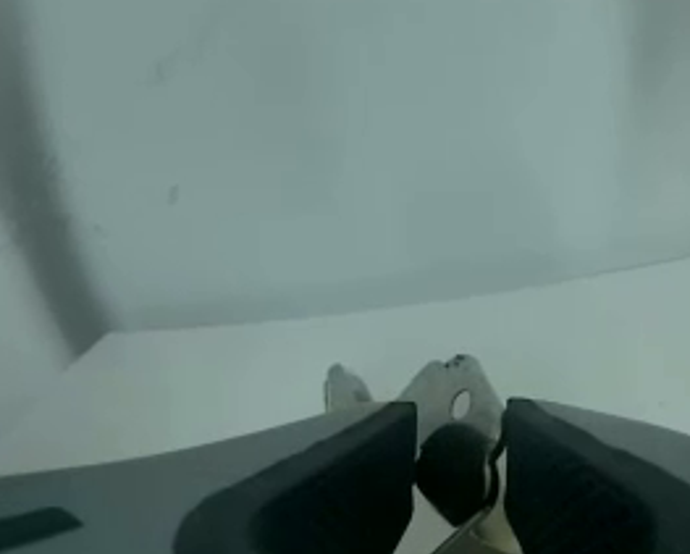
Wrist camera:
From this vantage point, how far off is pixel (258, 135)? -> Around 23.6 centimetres.
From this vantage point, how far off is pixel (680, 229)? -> Around 15.7 centimetres.
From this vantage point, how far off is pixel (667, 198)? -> Around 15.2 centimetres.
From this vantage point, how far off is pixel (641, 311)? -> Around 14.5 centimetres.
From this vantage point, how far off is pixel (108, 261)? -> Around 38.7 centimetres.
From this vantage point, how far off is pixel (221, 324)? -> Around 35.3 centimetres.
